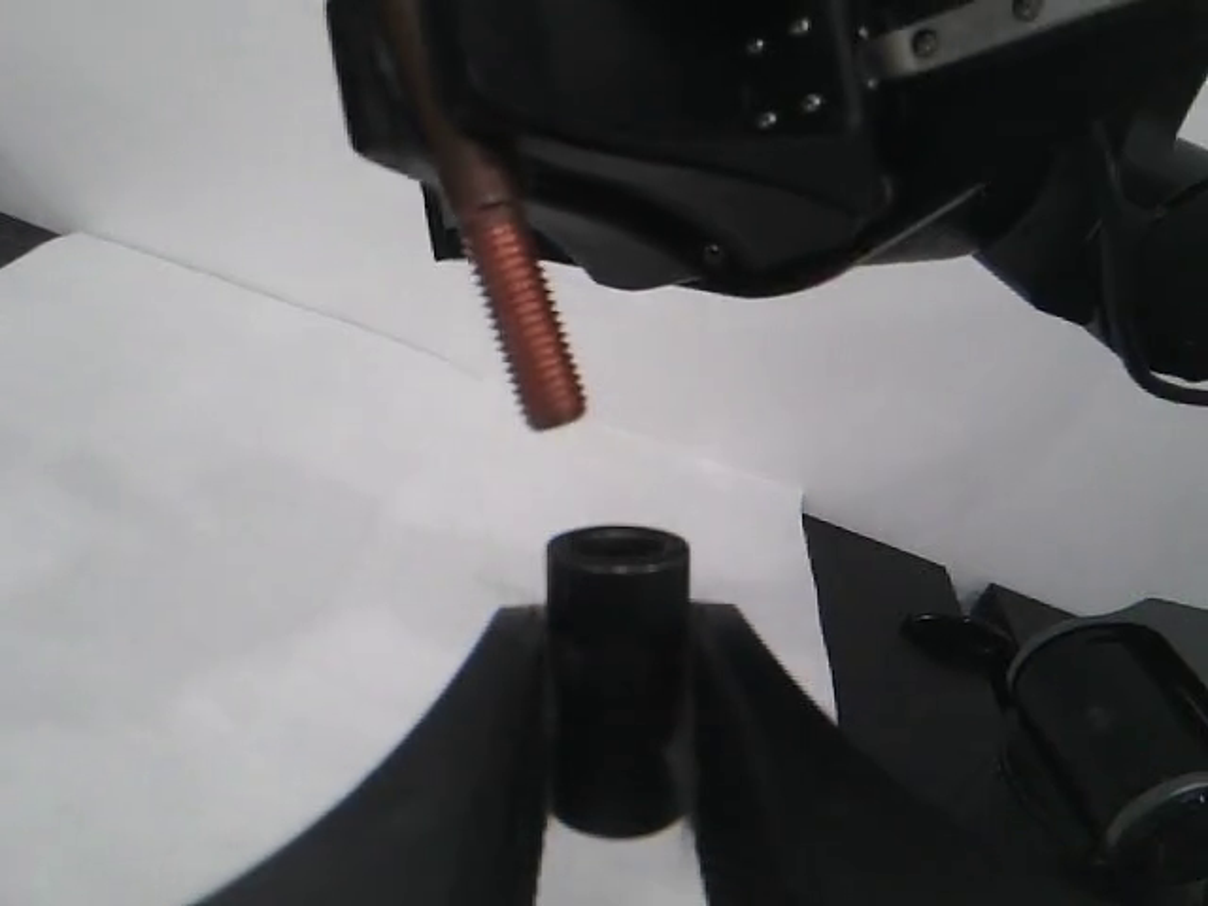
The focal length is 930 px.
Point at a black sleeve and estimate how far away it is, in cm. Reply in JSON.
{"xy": [620, 623], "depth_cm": 10.3}
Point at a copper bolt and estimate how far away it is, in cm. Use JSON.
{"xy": [527, 321], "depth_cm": 12.9}
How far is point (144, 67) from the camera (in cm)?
59.0
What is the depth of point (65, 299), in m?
0.590
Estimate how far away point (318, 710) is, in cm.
41.0
